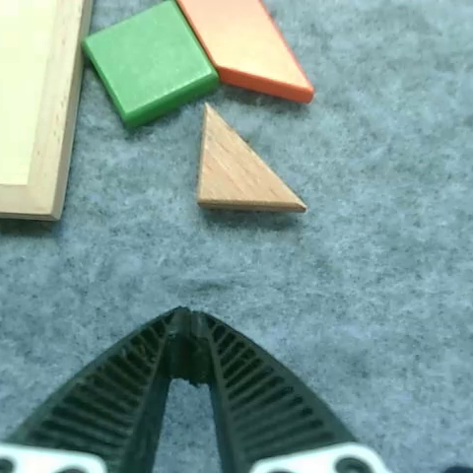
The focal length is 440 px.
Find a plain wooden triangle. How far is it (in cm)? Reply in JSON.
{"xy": [237, 181], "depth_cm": 14.3}
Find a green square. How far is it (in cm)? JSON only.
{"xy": [150, 59], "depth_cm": 15.3}
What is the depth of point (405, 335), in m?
0.142
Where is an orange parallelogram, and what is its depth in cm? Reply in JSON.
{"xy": [243, 43], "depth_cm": 15.5}
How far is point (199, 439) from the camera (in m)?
0.137
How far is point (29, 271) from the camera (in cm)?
14.8
